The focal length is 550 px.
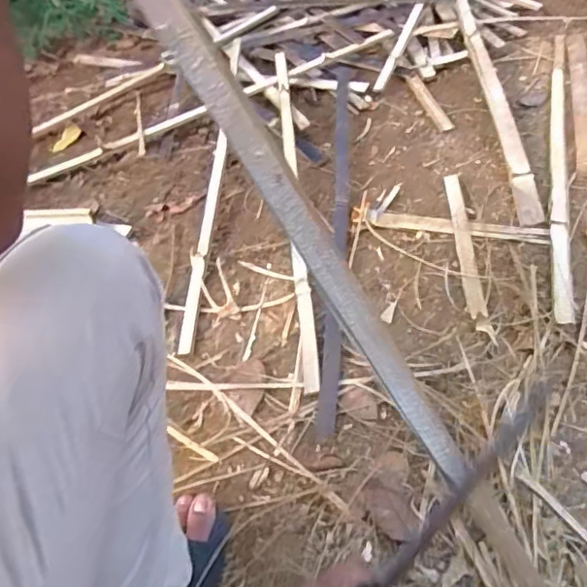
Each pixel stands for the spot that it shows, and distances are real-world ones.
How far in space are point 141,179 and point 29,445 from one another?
900 mm

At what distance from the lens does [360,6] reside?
137.4 cm

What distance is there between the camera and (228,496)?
729 millimetres

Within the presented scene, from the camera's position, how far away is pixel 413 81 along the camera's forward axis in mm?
1218

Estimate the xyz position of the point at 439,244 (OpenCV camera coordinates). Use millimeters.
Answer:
(247, -85, 885)

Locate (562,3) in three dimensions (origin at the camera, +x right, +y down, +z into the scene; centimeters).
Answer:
(76.0, -82.6, 133.5)

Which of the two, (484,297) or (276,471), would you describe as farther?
(484,297)

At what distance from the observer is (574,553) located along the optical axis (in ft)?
1.89

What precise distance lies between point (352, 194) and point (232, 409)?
0.46 m

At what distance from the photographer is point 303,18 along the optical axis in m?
1.43

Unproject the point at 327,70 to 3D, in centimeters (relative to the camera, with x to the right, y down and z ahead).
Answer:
(8.4, -55.3, 128.4)

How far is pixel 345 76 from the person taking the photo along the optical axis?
4.231 ft

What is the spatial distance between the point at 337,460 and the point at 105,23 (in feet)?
5.85

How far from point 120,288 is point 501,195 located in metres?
0.72

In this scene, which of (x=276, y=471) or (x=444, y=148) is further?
(x=444, y=148)

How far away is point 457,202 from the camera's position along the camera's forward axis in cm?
92.8

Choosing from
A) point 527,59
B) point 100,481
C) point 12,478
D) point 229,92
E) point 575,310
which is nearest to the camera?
point 229,92

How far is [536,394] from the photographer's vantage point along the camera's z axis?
0.69 m

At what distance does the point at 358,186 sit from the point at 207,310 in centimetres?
36.5

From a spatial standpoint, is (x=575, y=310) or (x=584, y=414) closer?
(x=584, y=414)

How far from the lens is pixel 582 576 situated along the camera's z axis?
566mm

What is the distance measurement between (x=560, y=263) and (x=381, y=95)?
24.51 inches

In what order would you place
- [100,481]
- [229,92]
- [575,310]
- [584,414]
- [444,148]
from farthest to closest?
[444,148], [575,310], [584,414], [100,481], [229,92]
